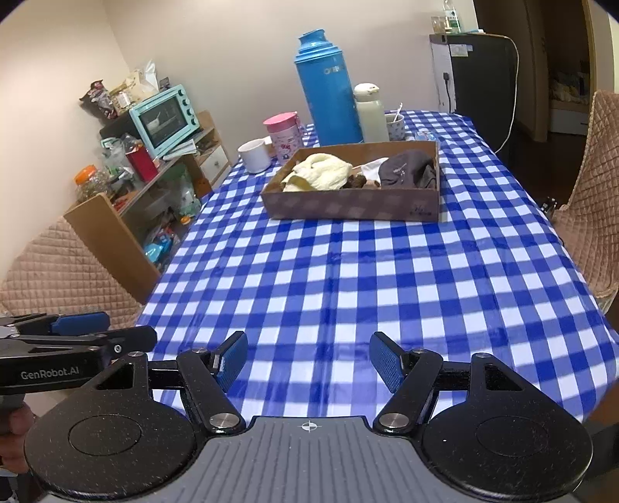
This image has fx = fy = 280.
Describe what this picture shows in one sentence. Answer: An open gripper faces a table with a blue and white checked cloth, on which stand a cardboard box of fabric items, a tall blue flask and several cups and bottles, with a cluttered shelf to the left.
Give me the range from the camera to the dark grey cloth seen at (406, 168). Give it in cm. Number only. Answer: 48
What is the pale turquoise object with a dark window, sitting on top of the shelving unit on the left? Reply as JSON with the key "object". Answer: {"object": "microwave or small oven"}
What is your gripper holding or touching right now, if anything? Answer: My gripper isn't holding anything; its jaws are open and empty.
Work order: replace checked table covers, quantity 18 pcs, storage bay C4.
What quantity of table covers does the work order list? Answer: 18 pcs
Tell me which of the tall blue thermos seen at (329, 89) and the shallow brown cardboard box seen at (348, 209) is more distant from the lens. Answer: tall blue thermos
